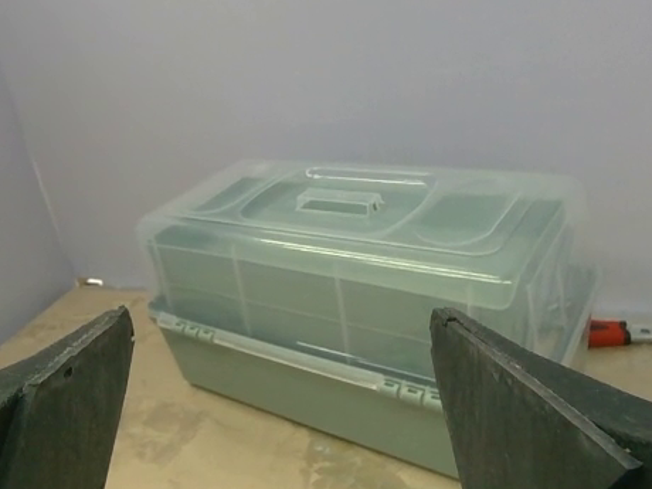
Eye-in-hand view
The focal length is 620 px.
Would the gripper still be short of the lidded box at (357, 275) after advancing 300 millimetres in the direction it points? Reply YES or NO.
NO

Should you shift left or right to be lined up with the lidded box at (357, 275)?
Right.

